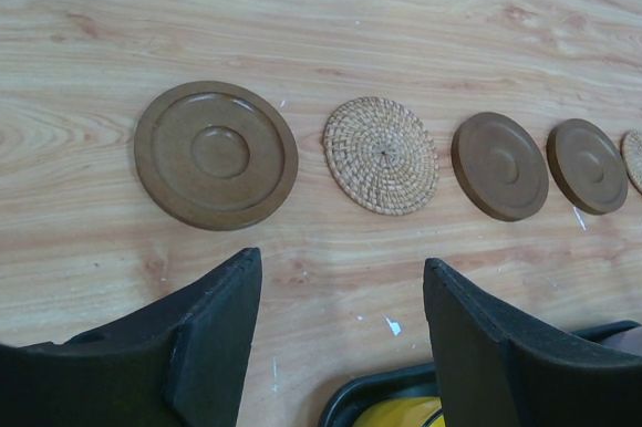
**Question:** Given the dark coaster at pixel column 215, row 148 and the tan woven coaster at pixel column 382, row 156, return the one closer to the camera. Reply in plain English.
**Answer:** The dark coaster is nearer.

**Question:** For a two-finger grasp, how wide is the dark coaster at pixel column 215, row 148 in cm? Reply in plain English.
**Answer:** I'd put it at 10.8 cm.

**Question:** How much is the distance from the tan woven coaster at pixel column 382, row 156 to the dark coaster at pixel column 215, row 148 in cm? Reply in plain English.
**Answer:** They're about 13.3 cm apart.

